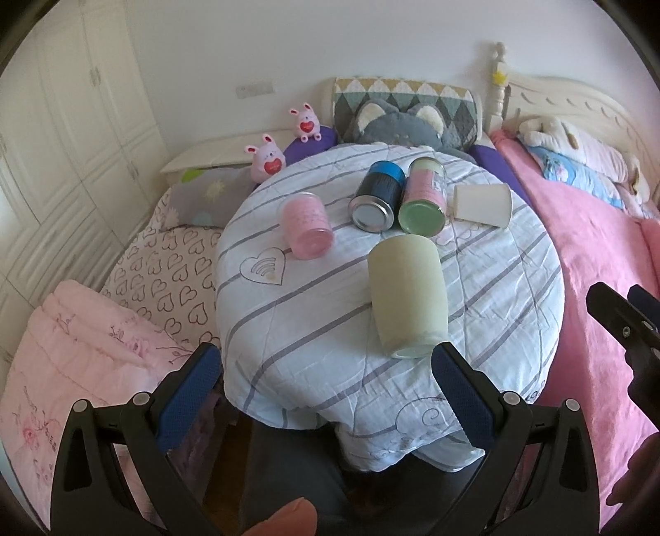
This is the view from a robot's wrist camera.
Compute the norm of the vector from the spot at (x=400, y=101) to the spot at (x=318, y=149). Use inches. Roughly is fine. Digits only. 18
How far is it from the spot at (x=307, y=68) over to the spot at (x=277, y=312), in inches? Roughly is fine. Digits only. 53
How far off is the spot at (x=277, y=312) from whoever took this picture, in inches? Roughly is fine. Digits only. 11
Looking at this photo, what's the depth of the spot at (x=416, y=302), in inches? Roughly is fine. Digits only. 8
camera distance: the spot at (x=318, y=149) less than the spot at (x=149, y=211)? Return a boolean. True
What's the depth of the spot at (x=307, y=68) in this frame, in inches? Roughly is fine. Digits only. 40
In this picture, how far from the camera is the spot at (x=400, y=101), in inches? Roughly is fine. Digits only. 35
